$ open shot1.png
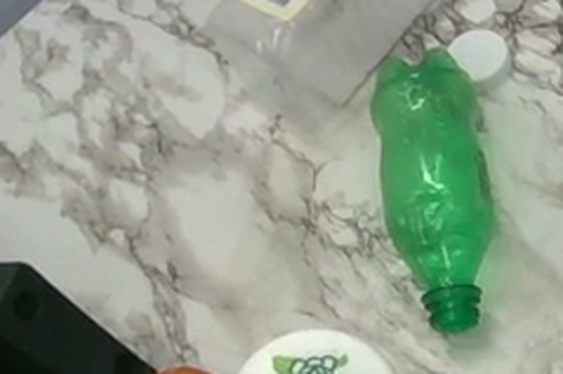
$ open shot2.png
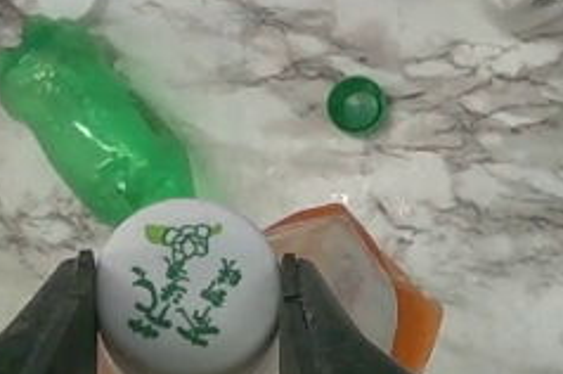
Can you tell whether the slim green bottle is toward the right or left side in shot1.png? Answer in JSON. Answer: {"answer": "right"}
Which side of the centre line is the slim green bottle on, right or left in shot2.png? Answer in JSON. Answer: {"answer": "left"}
